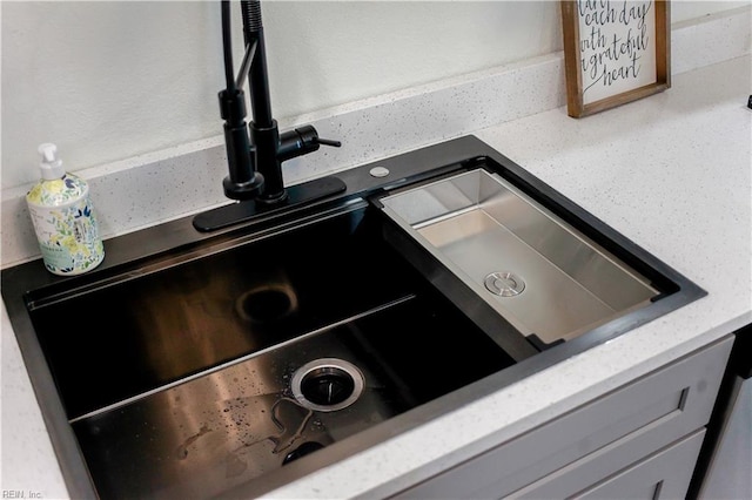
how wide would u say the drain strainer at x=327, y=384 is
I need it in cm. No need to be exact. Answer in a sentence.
I'd estimate 11 cm.
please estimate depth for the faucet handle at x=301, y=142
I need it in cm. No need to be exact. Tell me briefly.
164 cm.
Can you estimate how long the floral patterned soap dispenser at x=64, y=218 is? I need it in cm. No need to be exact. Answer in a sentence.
It comes to about 18 cm.
